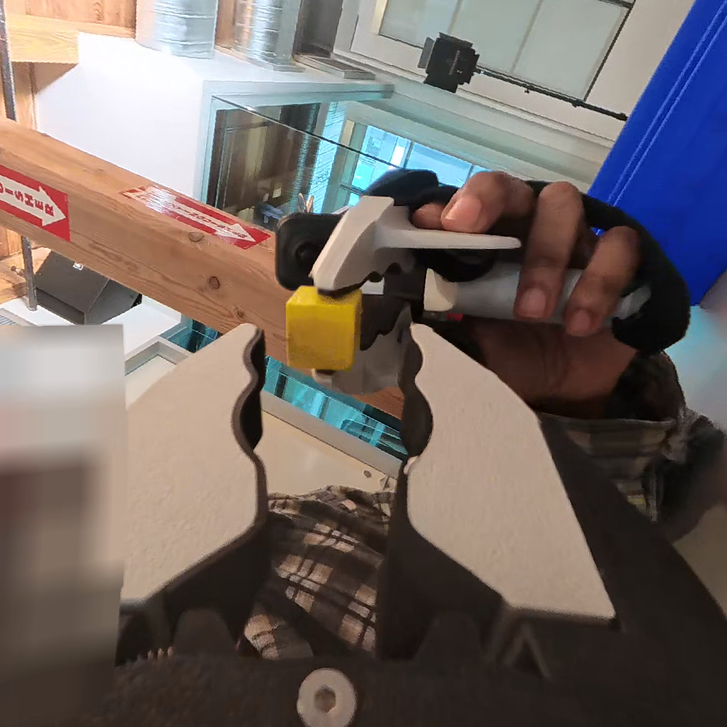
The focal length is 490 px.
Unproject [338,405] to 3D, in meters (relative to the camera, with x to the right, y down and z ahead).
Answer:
(-0.239, 0.366, 4.197)

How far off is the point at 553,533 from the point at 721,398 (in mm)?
335

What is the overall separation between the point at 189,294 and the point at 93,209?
9.99 inches

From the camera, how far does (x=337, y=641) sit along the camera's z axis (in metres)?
0.337

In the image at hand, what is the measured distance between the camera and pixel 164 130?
2.354 m

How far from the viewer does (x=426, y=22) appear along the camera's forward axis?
4.504 metres

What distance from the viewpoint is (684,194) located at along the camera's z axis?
0.395m

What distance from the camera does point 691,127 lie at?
0.373 m

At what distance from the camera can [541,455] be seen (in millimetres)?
87

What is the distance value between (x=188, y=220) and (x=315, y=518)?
730 millimetres

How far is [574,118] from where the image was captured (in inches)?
171.32

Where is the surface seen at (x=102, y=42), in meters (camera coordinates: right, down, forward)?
(-1.293, -1.576, 2.322)

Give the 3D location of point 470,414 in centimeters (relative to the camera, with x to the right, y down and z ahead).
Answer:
(2.0, 1.0, 9.6)

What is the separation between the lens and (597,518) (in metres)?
0.076

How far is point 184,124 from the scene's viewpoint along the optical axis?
2309 mm

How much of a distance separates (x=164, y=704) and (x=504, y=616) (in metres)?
0.041
